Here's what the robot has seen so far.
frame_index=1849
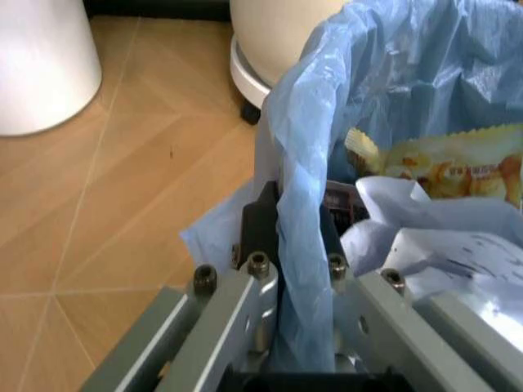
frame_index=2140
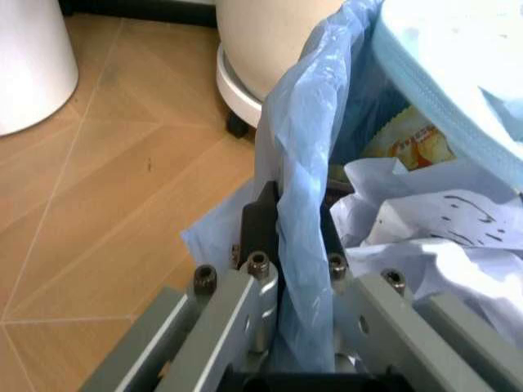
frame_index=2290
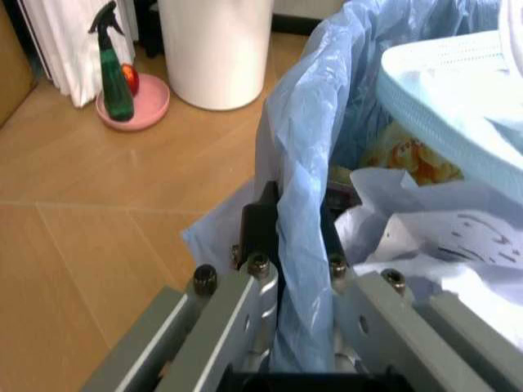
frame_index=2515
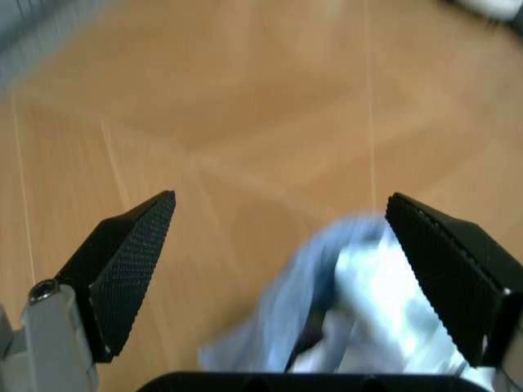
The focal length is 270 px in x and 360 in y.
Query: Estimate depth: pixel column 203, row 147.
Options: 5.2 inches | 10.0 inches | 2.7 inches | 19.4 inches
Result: 19.4 inches
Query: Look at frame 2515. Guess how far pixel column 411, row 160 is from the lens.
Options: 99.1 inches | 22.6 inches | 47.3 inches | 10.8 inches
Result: 22.6 inches
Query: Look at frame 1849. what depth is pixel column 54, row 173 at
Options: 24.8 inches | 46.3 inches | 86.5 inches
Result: 24.8 inches
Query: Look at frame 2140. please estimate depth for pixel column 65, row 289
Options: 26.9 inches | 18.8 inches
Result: 18.8 inches
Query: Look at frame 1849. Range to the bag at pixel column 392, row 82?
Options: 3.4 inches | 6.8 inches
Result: 6.8 inches
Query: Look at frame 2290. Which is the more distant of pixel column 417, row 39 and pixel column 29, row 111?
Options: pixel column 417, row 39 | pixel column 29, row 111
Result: pixel column 29, row 111
